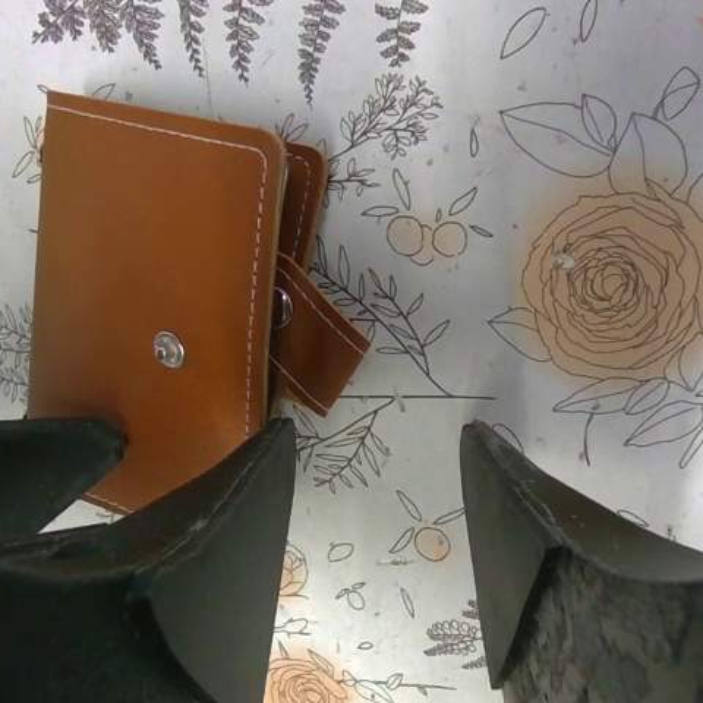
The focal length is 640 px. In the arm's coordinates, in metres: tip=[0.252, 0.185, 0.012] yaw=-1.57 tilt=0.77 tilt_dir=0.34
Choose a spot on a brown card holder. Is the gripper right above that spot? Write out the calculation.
Brown card holder: pixel (182, 198)
Where the gripper would land: (389, 426)
Offset right in the picture ≈ -0.036 m
Offset up in the picture ≈ 0.054 m
Picture right, in the arm's axes = (cos(yaw), sin(yaw)) = (cos(-1.57), sin(-1.57)) = (0.001, -1.000)
Picture up, in the arm's axes = (-sin(yaw), cos(yaw)) = (1.000, 0.001)
Move = offset right × picture right + offset up × picture up = -0.036 × (0.001, -1.000) + 0.054 × (1.000, 0.001) = (0.054, 0.036) m
New position = tip + move = (0.252, 0.185) + (0.054, 0.036) = (0.306, 0.221) m
Length of the move = √(0.054² + 0.036²) = 0.065 m
Lined up (within 0.02 m)? 0.065 ≥ 0.02, so no
